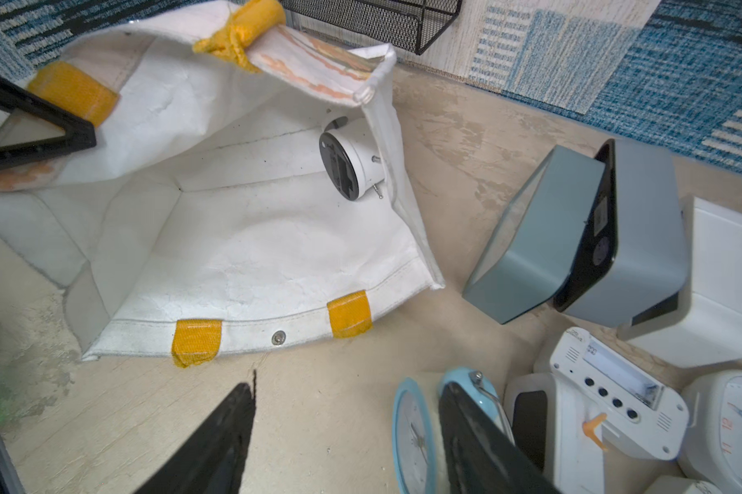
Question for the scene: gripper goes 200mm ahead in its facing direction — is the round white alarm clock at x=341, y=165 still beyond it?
yes
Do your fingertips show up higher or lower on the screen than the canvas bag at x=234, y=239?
lower
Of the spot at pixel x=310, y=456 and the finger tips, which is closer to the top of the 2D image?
the finger tips
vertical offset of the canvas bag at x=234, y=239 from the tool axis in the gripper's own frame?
5.3cm down
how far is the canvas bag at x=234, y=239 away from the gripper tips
27.2cm
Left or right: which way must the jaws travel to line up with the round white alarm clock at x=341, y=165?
left
